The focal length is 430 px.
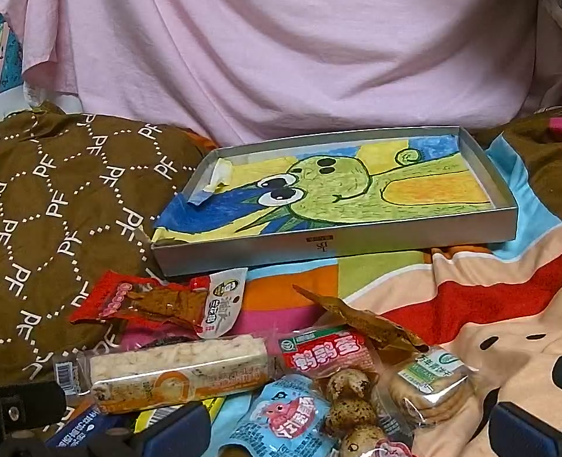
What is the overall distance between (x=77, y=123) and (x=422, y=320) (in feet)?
1.679

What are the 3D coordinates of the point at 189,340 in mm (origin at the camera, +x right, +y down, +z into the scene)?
(-76, 88, 342)

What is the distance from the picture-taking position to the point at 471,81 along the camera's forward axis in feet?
1.944

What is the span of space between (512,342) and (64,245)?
1.378 ft

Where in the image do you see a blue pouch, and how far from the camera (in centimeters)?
(285, 424), 24.0 centimeters

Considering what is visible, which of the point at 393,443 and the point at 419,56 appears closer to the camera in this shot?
the point at 393,443

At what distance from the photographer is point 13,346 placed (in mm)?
338

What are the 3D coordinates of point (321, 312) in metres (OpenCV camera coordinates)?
(0.033, 0.069, 0.357)

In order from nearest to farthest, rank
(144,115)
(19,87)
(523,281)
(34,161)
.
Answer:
(523,281), (34,161), (144,115), (19,87)

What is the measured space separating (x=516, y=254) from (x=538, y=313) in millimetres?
92

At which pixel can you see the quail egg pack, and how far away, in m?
(356,410), 0.233 m

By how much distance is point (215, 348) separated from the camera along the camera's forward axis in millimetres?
288

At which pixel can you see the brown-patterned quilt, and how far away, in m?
(6, 239), 0.427 m

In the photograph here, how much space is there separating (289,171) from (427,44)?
286 mm

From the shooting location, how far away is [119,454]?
0.249 ft

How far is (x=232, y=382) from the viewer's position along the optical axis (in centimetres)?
28.5

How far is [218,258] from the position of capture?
1.330 feet

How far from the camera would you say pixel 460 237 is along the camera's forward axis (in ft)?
1.195

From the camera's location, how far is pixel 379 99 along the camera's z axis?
23.87 inches

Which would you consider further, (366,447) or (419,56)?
(419,56)

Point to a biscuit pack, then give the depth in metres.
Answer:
[429, 389], 0.234 metres
